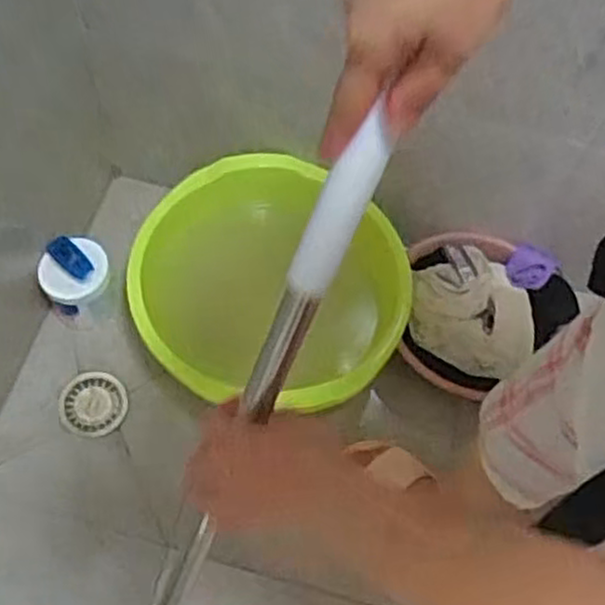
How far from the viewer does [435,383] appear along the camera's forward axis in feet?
3.999

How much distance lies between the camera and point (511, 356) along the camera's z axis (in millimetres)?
1241

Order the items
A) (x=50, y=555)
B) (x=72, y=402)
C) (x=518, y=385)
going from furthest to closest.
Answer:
(x=72, y=402) → (x=50, y=555) → (x=518, y=385)

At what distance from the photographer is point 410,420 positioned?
1.249 metres

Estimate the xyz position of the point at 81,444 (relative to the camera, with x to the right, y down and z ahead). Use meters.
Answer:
(-0.358, 0.229, 1.188)

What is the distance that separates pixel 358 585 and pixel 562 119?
2.427 feet

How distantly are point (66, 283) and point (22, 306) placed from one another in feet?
0.314

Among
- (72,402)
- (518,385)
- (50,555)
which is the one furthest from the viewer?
(72,402)

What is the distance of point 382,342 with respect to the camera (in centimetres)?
119.6

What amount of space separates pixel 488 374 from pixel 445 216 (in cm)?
27.8

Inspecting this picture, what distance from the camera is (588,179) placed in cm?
115.9

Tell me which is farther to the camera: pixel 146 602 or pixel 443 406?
pixel 443 406

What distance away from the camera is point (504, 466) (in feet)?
2.718

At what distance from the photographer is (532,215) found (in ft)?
4.021

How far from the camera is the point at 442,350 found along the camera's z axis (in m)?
1.228

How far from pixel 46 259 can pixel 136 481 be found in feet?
1.283

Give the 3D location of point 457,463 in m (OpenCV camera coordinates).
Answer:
(0.255, 0.264, 1.241)

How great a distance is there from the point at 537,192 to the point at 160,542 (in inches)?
31.70

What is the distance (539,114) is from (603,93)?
9.2cm

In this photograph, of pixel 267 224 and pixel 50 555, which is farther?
pixel 267 224

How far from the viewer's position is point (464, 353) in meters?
1.233

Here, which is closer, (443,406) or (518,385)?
(518,385)

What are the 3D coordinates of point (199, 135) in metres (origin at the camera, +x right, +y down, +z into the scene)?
(-0.176, -0.287, 1.247)
